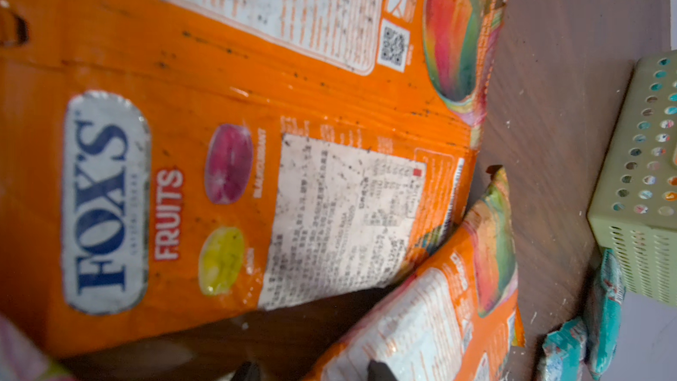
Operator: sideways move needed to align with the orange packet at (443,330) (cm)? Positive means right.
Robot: +5.5
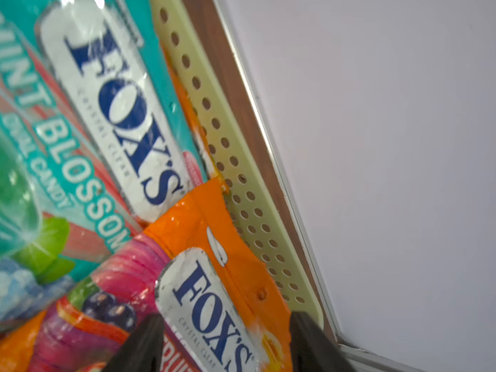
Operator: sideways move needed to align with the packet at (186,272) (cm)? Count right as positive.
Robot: -1.8
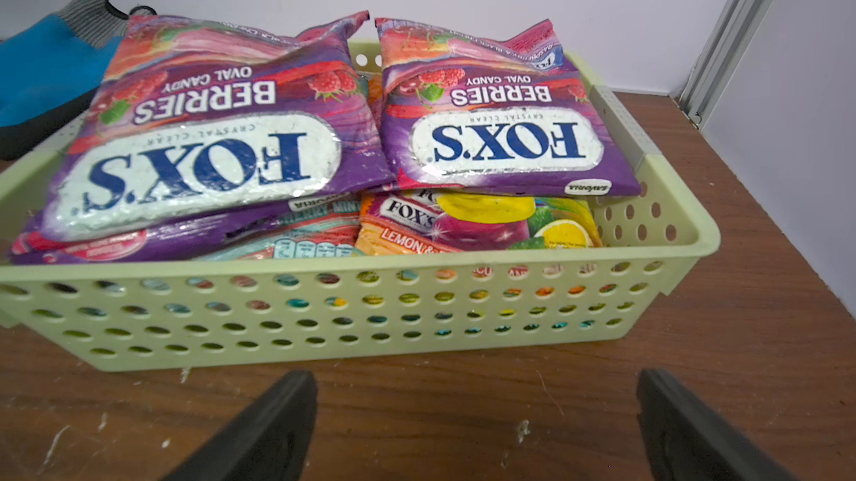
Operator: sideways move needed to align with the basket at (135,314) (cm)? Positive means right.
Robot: -13.3
